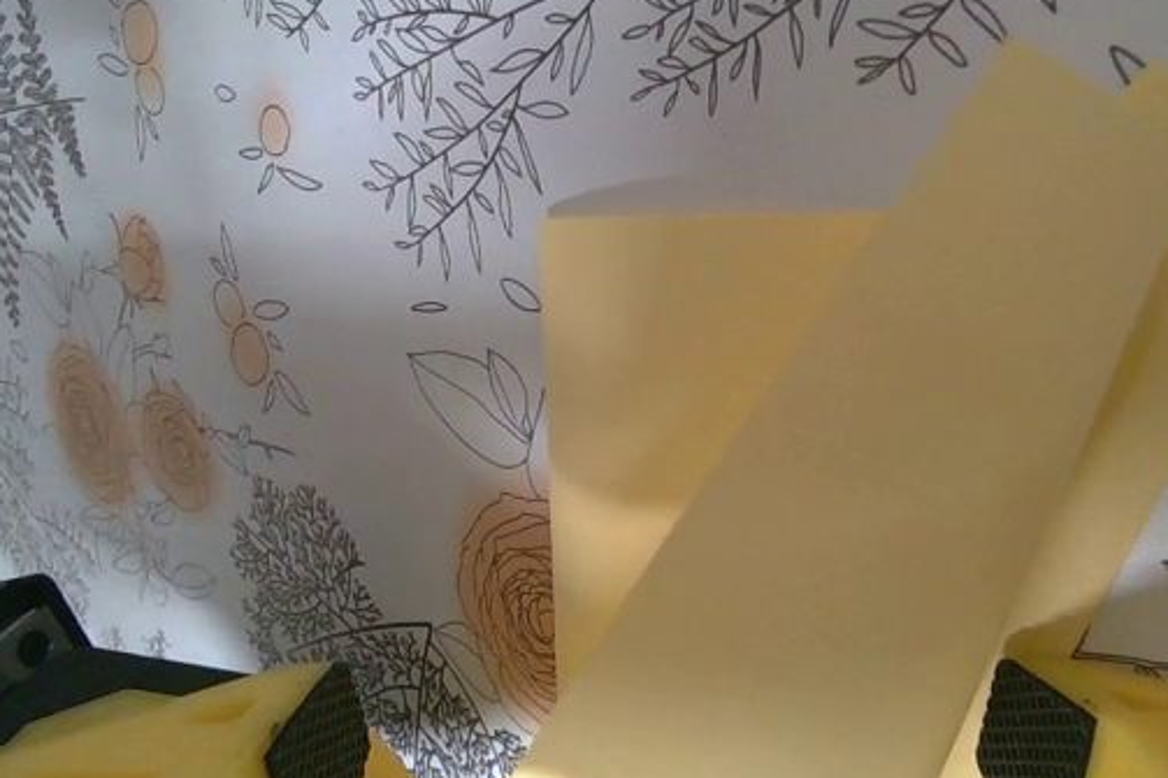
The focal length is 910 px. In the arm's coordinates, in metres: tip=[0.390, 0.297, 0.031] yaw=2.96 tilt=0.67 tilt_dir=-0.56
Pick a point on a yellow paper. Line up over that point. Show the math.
Yellow paper: pixel (741, 755)
Spot straight below the gripper: (684, 700)
Error right in the picture ~ 0.008 m
Error up in the picture ~ -0.002 m
Picture right, in the arm's axes = (cos(yaw), sin(yaw)) = (cos(2.96), sin(2.96)) = (-0.984, 0.181)
Picture up, in the arm's axes = (-sin(yaw), cos(yaw)) = (-0.181, -0.984)
Move = error right * picture right + error up * picture up = 0.008 * (-0.984, 0.181) + (-0.002) * (-0.181, -0.984) = (-0.008, 0.003) m
Target = tip + move = (0.390, 0.297) + (-0.008, 0.003) = (0.382, 0.300) m
Length of the move = sqrt((-0.008)**2 + 0.003**2) = 0.009 m
Already lined up (within 0.02 m)? 0.009 < 0.02, so yes
